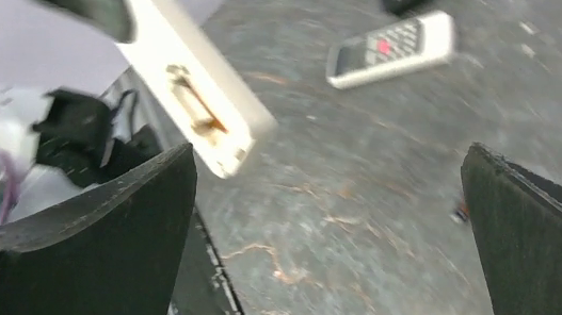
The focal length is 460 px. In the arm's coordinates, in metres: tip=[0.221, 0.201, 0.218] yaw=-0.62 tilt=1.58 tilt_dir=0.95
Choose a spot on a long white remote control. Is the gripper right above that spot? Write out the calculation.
Long white remote control: pixel (406, 47)
Where the gripper would land: (507, 308)
Error right in the image ≈ -0.035 m
Error up in the image ≈ 0.239 m
Image right, in the arm's axes = (cos(yaw), sin(yaw)) = (cos(-0.62), sin(-0.62)) = (0.814, -0.581)
Image up, in the arm's axes = (-sin(yaw), cos(yaw)) = (0.581, 0.814)
Move = error right · image right + error up · image up = -0.035 · (0.814, -0.581) + 0.239 · (0.581, 0.814) = (0.110, 0.215) m
New position = tip + move = (0.221, 0.201) + (0.110, 0.215) = (0.331, 0.416) m
Length of the move = √(0.110² + 0.215²) = 0.242 m
Lined up (within 0.02 m)? 0.242 ≥ 0.02, so no
